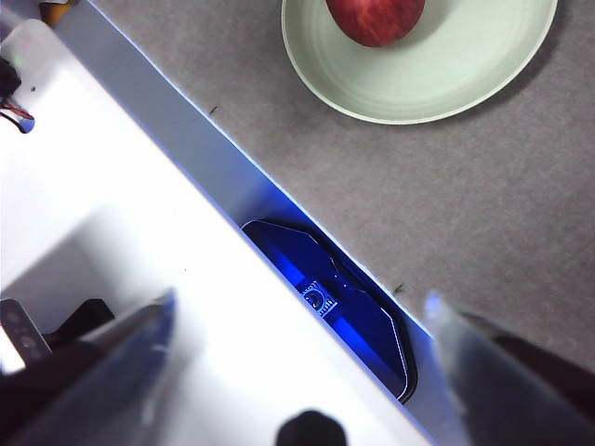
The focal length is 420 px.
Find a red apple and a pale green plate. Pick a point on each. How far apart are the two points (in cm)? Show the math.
Red apple: at (373, 22), depth ≈ 29.2 cm
Pale green plate: at (468, 46), depth ≈ 31.6 cm
Difference in the image plane ≈ 7.5 cm
Depth difference = 31.6 - 29.2 = 2.4 cm
Straight-line distance = sqrt(difference in the image plane^2 + depth difference^2) = sqrt(7.5^2 + 2.4^2) = 7.9 cm
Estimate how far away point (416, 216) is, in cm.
31.4
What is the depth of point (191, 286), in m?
0.35
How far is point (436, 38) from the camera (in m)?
0.33
